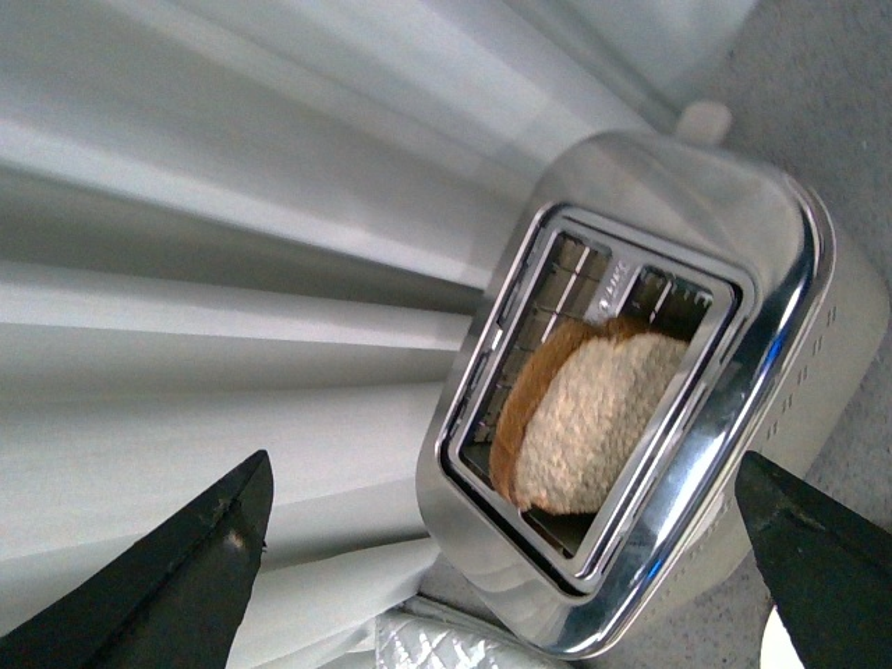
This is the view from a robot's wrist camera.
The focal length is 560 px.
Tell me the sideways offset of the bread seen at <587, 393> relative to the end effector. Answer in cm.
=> Probably 5.3 centimetres right.
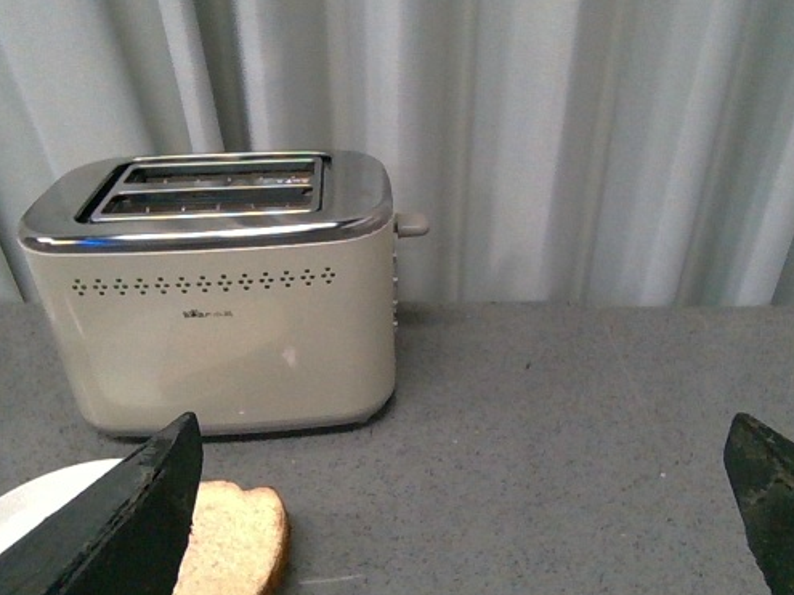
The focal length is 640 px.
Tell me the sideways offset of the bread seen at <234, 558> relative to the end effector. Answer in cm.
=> Probably 10.2 centimetres left.
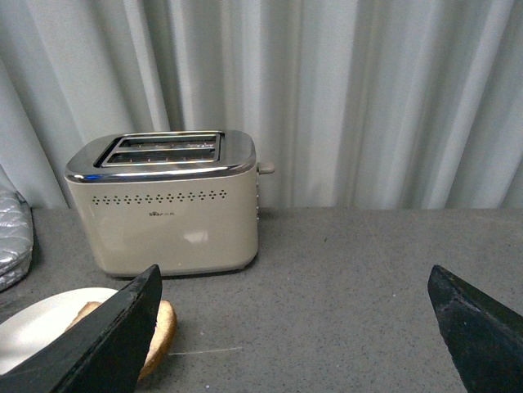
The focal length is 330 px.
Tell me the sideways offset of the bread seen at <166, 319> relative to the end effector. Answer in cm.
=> Probably 11.5 centimetres left.
